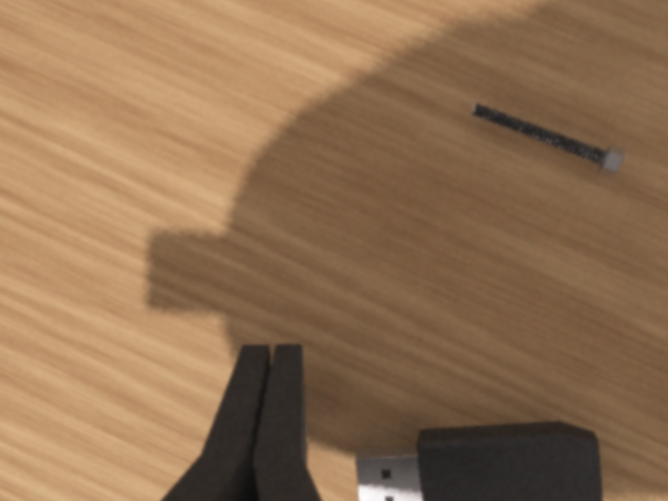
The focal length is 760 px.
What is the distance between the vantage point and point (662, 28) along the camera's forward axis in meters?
0.125

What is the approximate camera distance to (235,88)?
0.139m

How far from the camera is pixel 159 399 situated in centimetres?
15.2

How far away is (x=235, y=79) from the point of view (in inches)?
5.45

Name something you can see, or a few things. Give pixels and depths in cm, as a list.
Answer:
- USB stick (485,477): 13.4 cm
- bolt (555,139): 12.7 cm

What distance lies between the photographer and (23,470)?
160mm

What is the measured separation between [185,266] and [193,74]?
3.6 cm

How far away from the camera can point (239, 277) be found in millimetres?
145

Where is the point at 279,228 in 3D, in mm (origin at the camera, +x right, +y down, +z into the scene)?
(-10, -4, 142)

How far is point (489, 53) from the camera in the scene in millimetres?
130

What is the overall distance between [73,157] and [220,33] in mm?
37

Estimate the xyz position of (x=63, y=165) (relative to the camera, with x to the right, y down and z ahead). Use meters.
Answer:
(-0.051, -0.016, 0.147)

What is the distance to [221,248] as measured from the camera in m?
0.144
